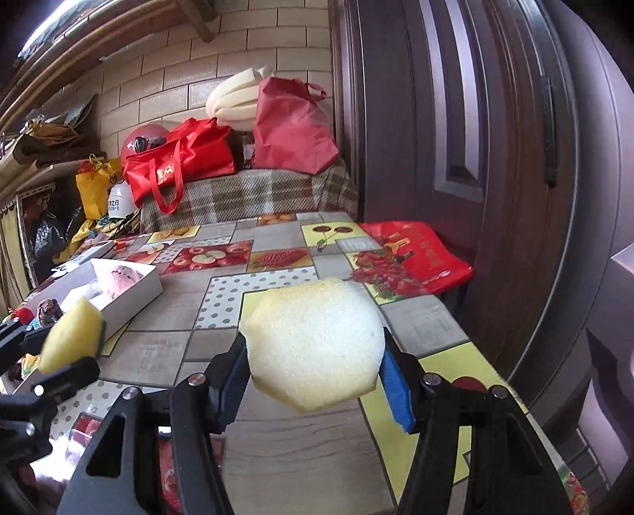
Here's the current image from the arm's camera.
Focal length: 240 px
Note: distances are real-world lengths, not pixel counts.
[request] how far apart pixel (283, 467) and pixel (418, 137)
[reply] ~33.0 inches.
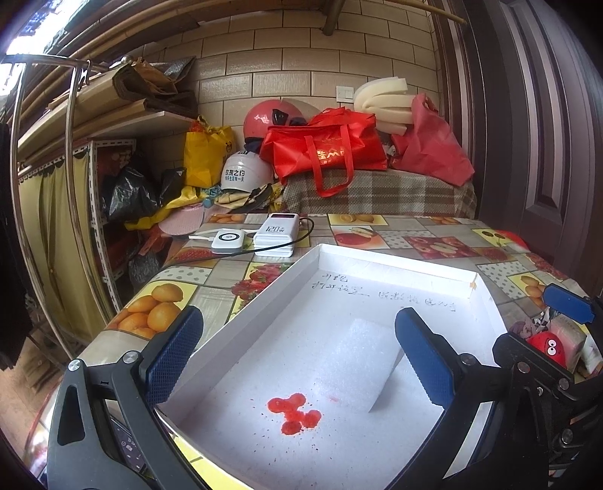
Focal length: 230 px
[request] how far apart pixel (237, 435) and pixel (260, 179)
[reply] ~31.8 inches.
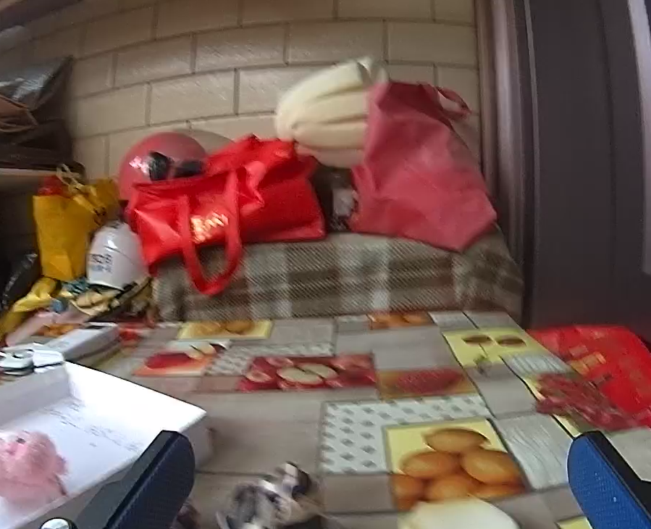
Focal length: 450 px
[request] how far apart pixel (323, 256) and pixel (643, 14)
[reply] ~30.8 inches.
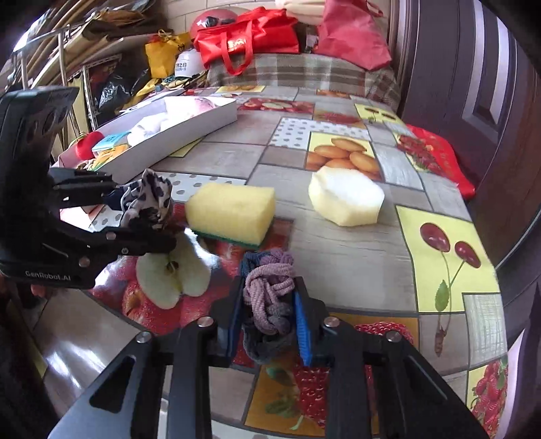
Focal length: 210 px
[request] how far apart pixel (119, 102) and pixel (253, 266)
[reply] ~48.6 inches.
